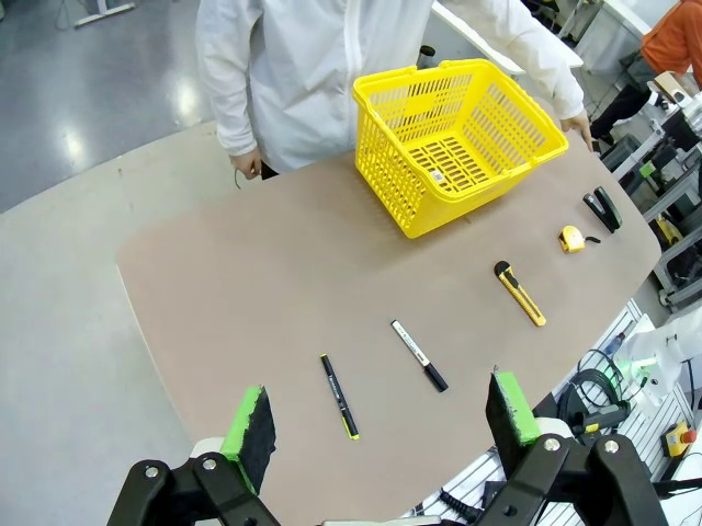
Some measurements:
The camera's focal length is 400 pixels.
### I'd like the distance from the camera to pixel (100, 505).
I'd say 103.6 cm.

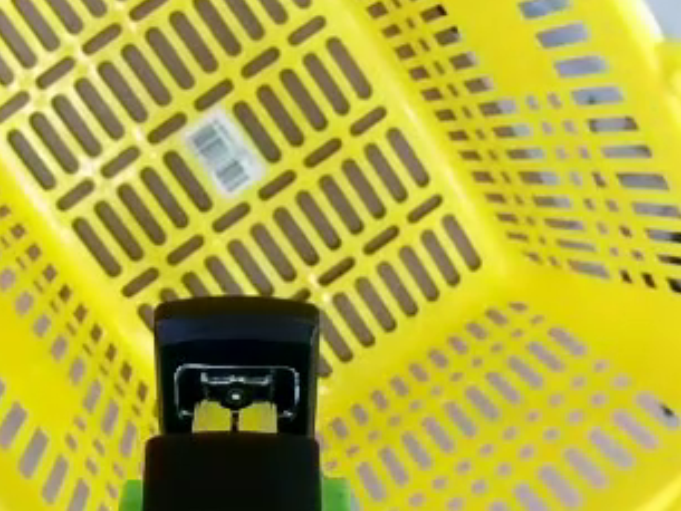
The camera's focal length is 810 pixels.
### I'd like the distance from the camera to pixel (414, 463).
I'd say 34.5 cm.

